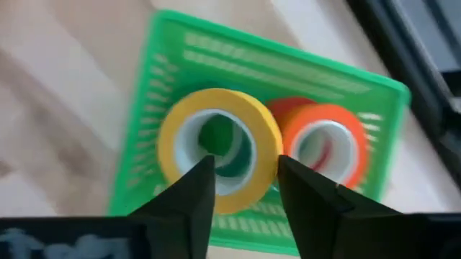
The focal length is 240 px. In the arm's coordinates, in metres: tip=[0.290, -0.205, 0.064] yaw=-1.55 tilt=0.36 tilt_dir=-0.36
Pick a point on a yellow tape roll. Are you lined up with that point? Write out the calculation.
Yellow tape roll: pixel (219, 147)
Where the gripper would land: (252, 168)
Gap right in the picture ~ -0.011 m
Gap up in the picture ~ 0.005 m
Picture right, in the arm's axes = (cos(yaw), sin(yaw)) = (cos(-1.55), sin(-1.55)) = (0.021, -1.000)
Picture up, in the arm's axes = (-sin(yaw), cos(yaw)) = (1.000, 0.021)
Move = gap right * picture right + gap up * picture up = -0.011 * (0.021, -1.000) + 0.005 * (1.000, 0.021) = (0.005, 0.011) m
Goal = tip + move = (0.290, -0.205) + (0.005, 0.011) = (0.295, -0.194) m
Distance to move = sqrt(0.005**2 + 0.011**2) = 0.012 m
Lined up (within 0.02 m)? 0.012 < 0.02, so yes
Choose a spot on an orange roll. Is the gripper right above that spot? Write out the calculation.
Orange roll: pixel (328, 144)
Where the gripper would land: (252, 168)
Gap right in the picture ~ 0.057 m
Gap up in the picture ~ 0.008 m
Picture right, in the arm's axes = (cos(yaw), sin(yaw)) = (cos(-1.55), sin(-1.55)) = (0.021, -1.000)
Picture up, in the arm's axes = (-sin(yaw), cos(yaw)) = (1.000, 0.021)
Move = gap right * picture right + gap up * picture up = 0.057 * (0.021, -1.000) + 0.008 * (1.000, 0.021) = (0.009, -0.057) m
Goal = tip + move = (0.290, -0.205) + (0.009, -0.057) = (0.299, -0.262) m
Distance to move = sqrt(0.009**2 + (-0.057)**2) = 0.058 m
Lined up (within 0.02 m)? 0.058 >= 0.02, so no
